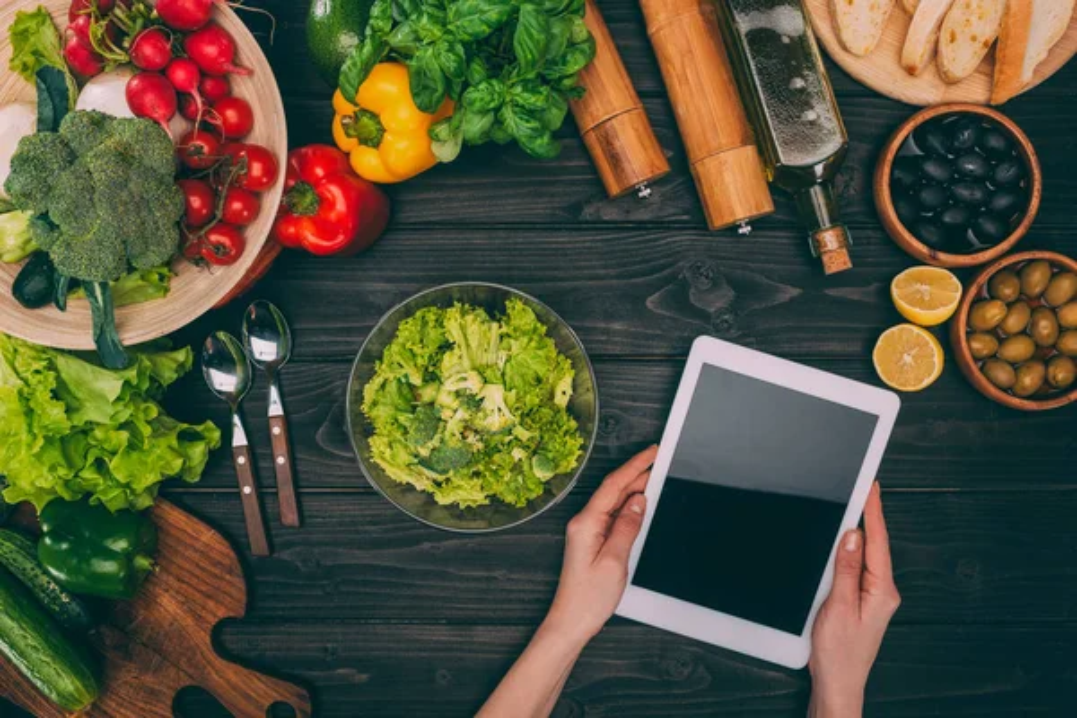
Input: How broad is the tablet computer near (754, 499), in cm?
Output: I'd estimate 17 centimeters.
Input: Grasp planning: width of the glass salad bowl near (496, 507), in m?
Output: It's about 0.21 meters across.
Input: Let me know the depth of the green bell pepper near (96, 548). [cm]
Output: I'd say 89 centimeters.
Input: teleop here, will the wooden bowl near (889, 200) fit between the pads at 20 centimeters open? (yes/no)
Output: yes
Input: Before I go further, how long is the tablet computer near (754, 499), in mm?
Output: around 252 millimeters
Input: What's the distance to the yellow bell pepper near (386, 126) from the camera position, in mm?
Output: It's roughly 863 millimeters from the lens.
